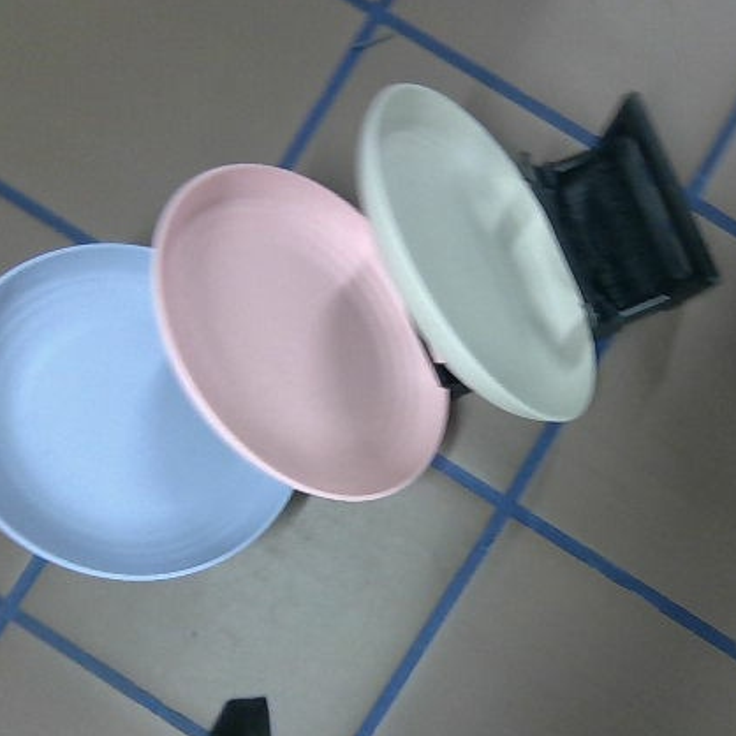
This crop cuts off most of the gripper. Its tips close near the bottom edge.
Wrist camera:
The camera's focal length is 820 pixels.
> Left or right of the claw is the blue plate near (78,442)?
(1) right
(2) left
(2)
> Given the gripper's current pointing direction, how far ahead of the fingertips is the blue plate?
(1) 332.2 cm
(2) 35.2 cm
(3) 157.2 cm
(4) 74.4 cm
(2)
